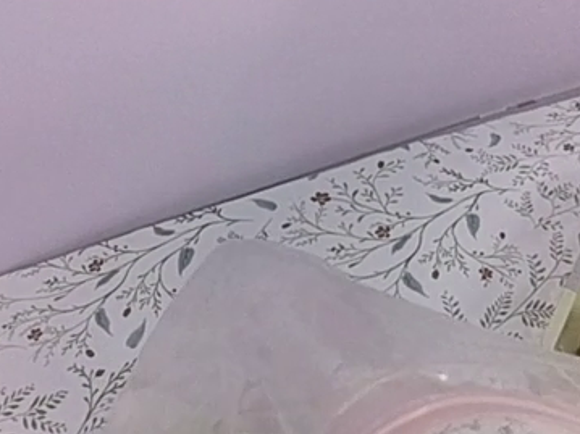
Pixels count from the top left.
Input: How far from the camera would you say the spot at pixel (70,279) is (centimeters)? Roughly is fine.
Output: approx. 52 centimeters
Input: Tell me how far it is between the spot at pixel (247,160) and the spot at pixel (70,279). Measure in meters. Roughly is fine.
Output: approx. 0.22 meters
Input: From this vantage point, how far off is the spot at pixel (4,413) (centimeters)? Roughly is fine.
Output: approx. 42 centimeters
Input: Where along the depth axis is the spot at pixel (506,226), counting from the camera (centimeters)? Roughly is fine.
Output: approx. 51 centimeters
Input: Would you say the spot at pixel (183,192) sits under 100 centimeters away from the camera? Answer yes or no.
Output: yes
